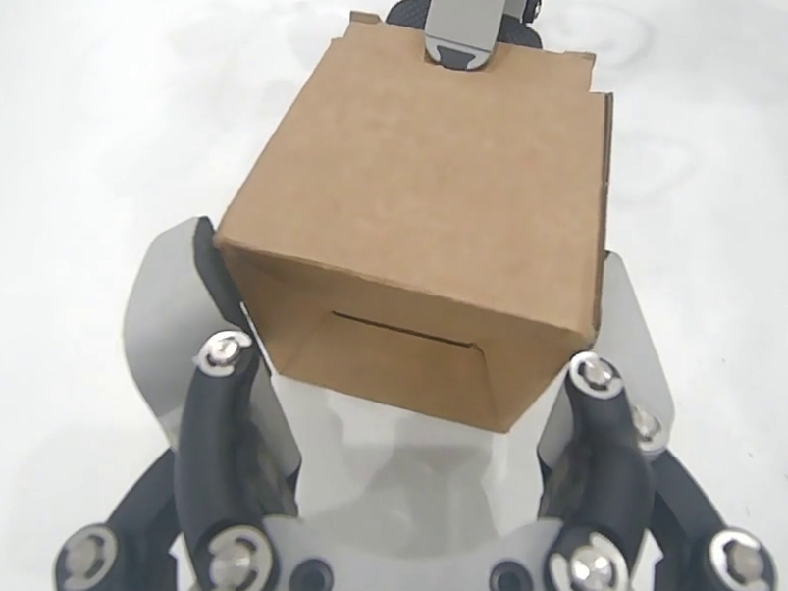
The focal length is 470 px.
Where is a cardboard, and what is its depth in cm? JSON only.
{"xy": [410, 242], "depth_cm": 9.6}
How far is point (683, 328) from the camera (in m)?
0.179
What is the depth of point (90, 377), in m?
0.160
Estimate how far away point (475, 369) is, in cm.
11.7
